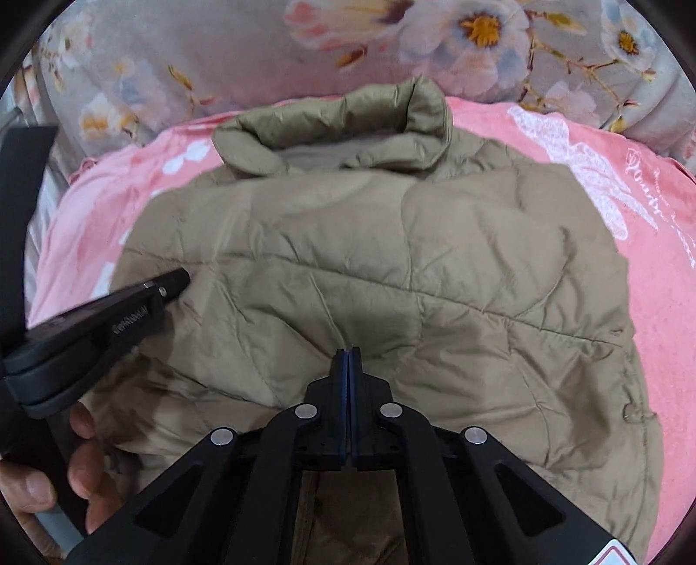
The point at (474,304) or the point at (512,143), which one's closer?
the point at (474,304)
The point at (377,369) or the point at (148,304), which one's closer?
the point at (148,304)
The point at (193,337) or the point at (333,509), which one's closer?
the point at (333,509)
What depth would a depth sensor at the camera report for the point at (354,429)? No need to be exact. Write numbers in words.
seventy-two millimetres
distance from the point at (354,429) to the point at (512,143)? No need to be exact. Write numbers in words.
three hundred seventy-nine millimetres
